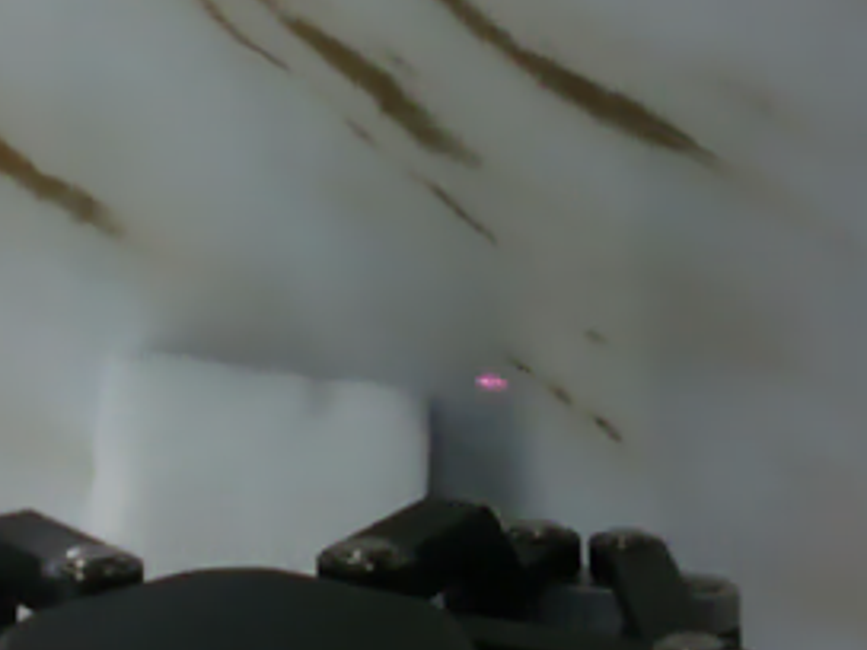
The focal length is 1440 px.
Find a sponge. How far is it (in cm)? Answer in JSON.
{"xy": [256, 460], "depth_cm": 27.7}
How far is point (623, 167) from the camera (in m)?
0.306
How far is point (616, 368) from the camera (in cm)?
30.2
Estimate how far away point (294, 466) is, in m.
0.276
